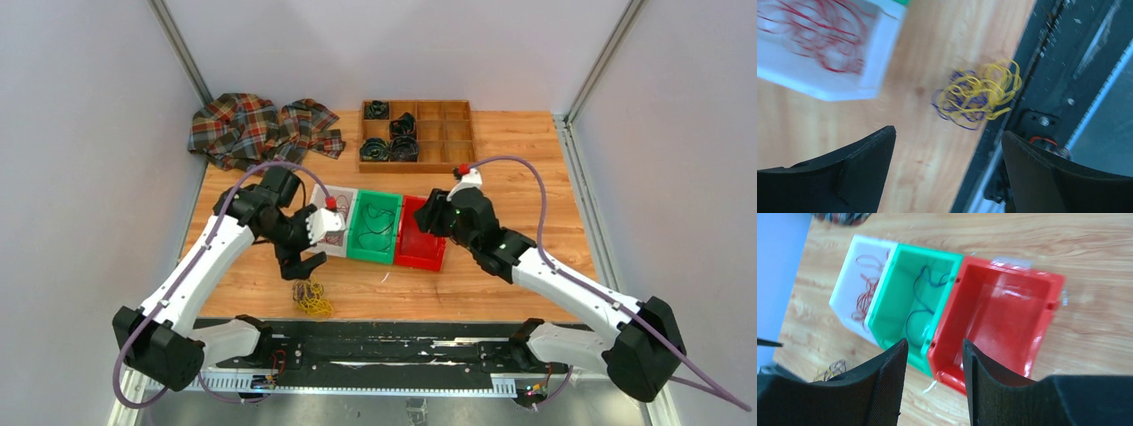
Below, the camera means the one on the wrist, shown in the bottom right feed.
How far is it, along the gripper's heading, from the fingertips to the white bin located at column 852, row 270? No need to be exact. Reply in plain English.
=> Something like 23 cm.
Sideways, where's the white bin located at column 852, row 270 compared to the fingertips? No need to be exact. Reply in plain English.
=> Around 17 cm left.
